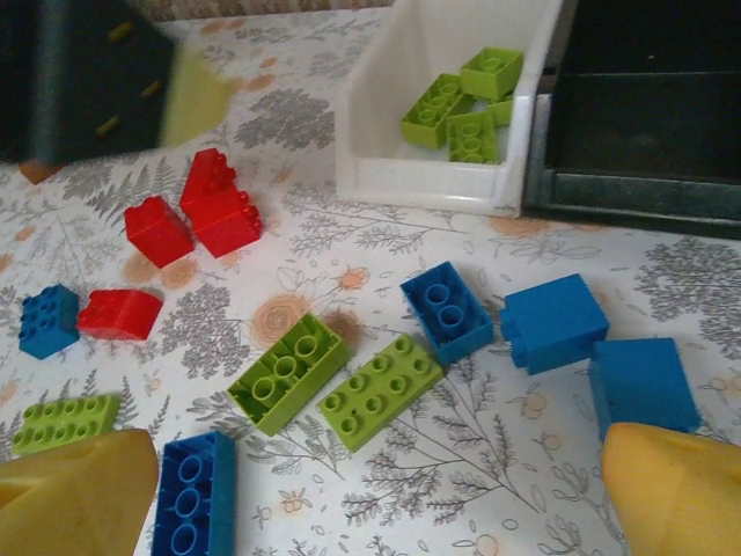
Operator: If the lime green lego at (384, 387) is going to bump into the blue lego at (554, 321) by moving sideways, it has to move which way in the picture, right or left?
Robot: right
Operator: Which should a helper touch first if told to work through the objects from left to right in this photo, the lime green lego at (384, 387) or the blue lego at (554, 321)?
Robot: the lime green lego
